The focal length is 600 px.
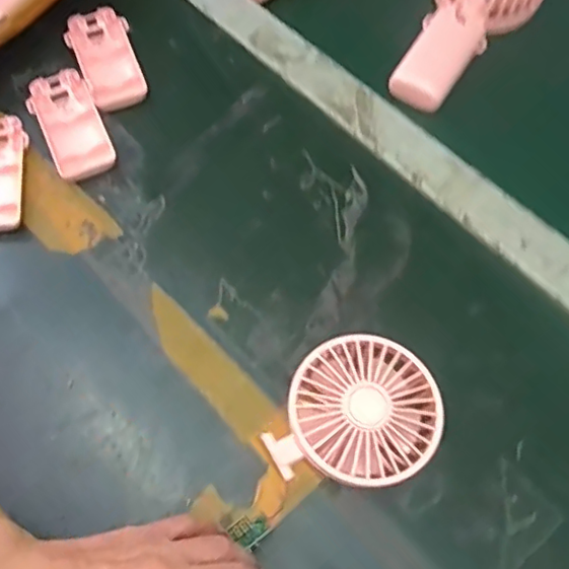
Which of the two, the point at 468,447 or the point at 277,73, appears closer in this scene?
the point at 468,447

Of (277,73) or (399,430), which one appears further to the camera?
(277,73)

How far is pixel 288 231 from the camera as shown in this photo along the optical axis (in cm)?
45.3

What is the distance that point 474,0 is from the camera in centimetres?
52.6

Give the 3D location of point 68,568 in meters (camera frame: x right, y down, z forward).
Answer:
(-0.102, 0.134, 0.269)

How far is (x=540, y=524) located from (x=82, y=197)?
378mm

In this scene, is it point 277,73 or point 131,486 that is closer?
point 131,486

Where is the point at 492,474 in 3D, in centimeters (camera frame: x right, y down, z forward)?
(12.9, 12.0, 39.8)

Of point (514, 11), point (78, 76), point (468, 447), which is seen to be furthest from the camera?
point (514, 11)

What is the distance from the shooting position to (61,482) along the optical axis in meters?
0.36

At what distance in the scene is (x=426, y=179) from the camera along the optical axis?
0.48 meters

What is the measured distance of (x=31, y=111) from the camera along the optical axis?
18.06 inches

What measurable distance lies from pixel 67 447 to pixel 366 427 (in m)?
0.19

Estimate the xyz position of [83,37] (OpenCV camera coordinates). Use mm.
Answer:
(-173, -212, 500)

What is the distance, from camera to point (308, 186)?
471 mm

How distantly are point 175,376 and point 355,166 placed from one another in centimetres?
21.4

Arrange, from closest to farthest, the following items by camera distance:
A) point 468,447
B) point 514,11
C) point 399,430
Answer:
1. point 399,430
2. point 468,447
3. point 514,11

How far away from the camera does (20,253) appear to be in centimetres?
42.2

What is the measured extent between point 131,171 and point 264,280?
0.14 metres

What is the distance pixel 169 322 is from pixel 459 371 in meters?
0.20

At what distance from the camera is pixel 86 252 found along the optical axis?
43.0 centimetres

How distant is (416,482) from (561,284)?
0.18m

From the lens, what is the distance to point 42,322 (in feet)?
1.32
